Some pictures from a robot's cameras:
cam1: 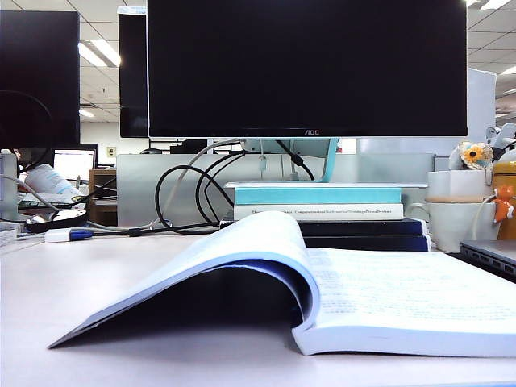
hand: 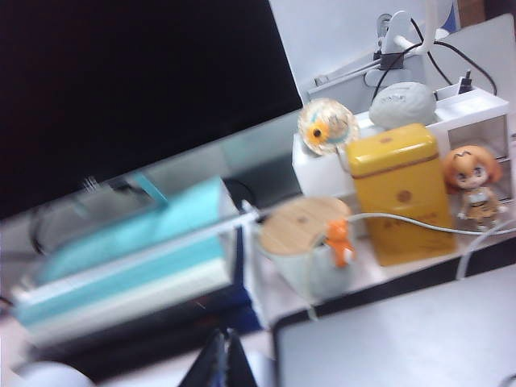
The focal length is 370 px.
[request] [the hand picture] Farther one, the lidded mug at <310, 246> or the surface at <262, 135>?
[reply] Checking the lidded mug at <310, 246> against the surface at <262, 135>, the farther from the camera turns out to be the surface at <262, 135>.
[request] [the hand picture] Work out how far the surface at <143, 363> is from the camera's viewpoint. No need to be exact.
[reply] The camera's distance to the surface at <143, 363> comes out to 41 cm.
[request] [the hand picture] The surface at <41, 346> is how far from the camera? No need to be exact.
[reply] The distance from the camera to the surface at <41, 346> is 43 cm.
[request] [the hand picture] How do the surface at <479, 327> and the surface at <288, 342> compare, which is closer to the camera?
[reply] The nearer to the camera, of the surface at <479, 327> and the surface at <288, 342>, is the surface at <479, 327>.
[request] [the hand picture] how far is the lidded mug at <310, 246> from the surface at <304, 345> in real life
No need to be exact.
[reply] The Euclidean distance from the surface at <304, 345> to the lidded mug at <310, 246> measures 9 cm.
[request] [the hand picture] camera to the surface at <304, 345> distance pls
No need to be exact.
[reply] The distance between the lens and the surface at <304, 345> is 32 cm.
